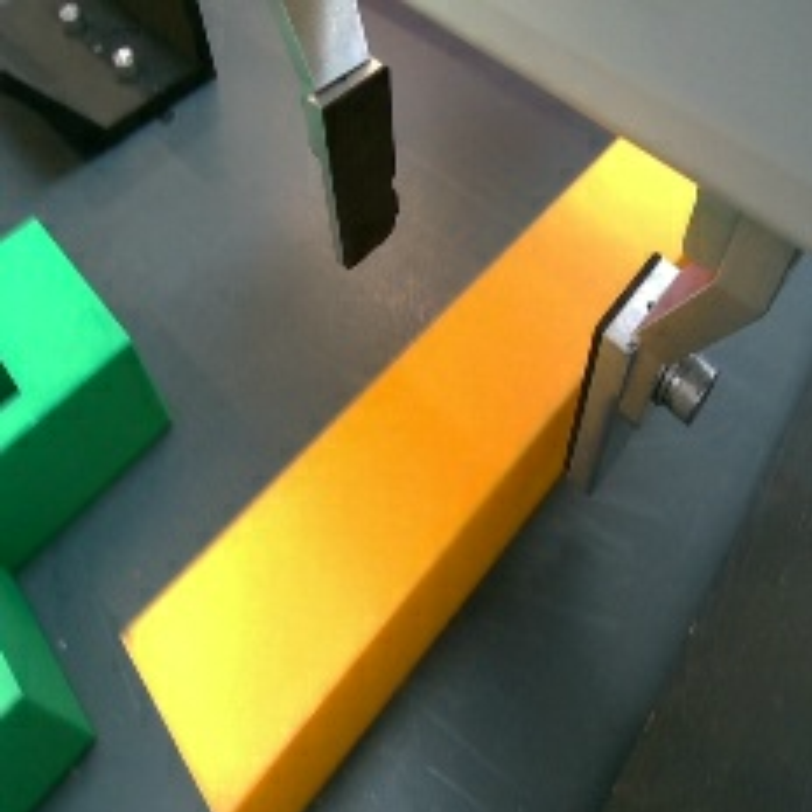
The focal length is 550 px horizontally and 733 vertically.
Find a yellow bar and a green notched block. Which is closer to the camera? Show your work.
Yellow bar: pixel (274, 652), depth ≈ 10.9 cm
Green notched block: pixel (78, 404), depth ≈ 14.9 cm
Depths: 10.9 < 14.9
Closer: yellow bar
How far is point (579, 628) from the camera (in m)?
0.15
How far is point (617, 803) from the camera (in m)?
0.12
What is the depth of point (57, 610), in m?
0.15
